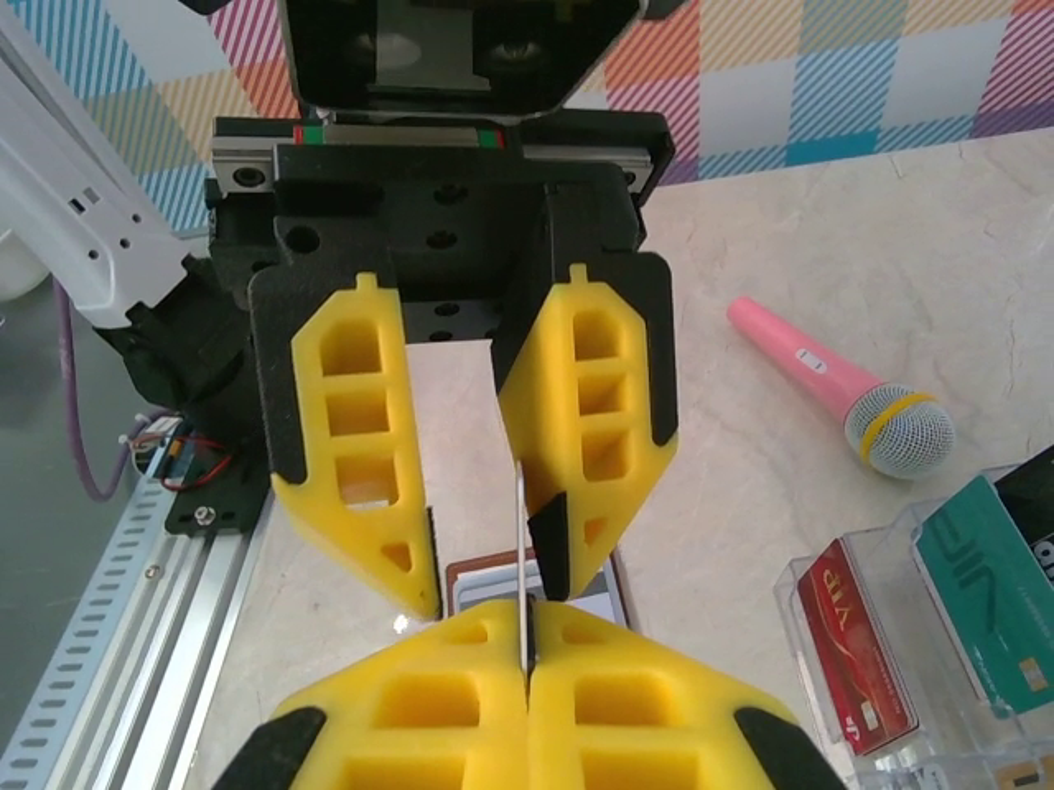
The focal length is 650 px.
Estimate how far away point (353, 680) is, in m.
0.068
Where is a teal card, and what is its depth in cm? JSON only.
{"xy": [988, 599], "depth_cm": 26.9}
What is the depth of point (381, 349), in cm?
11.6
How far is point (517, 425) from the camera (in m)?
0.154
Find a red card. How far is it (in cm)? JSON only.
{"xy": [857, 650], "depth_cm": 29.6}
